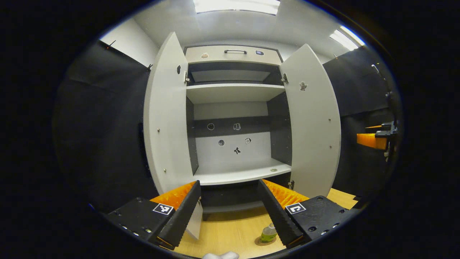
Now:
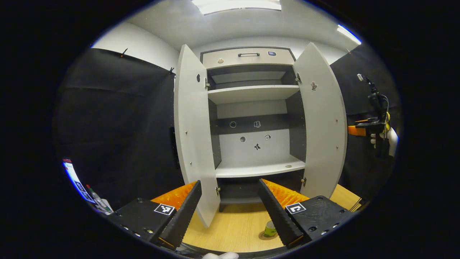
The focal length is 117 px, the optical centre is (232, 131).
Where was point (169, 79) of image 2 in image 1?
[146, 76]
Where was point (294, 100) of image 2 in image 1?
[277, 102]
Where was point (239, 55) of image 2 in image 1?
[225, 51]
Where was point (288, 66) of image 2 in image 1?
[274, 67]
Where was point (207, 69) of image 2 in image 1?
[189, 64]
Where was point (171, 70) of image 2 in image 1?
[149, 67]
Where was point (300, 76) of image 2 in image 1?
[287, 76]
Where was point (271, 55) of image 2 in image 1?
[259, 55]
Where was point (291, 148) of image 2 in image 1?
[273, 151]
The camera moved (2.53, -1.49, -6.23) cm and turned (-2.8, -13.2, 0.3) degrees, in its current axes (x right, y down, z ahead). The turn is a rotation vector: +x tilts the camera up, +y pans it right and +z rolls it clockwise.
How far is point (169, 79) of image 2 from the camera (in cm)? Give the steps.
In image 1: (146, 76)
Lens distortion: too large to triangulate
Depth by eye: about 94.8 cm
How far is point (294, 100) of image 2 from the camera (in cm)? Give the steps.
In image 1: (277, 102)
Lens distortion: too large to triangulate
Depth by eye: about 56.6 cm
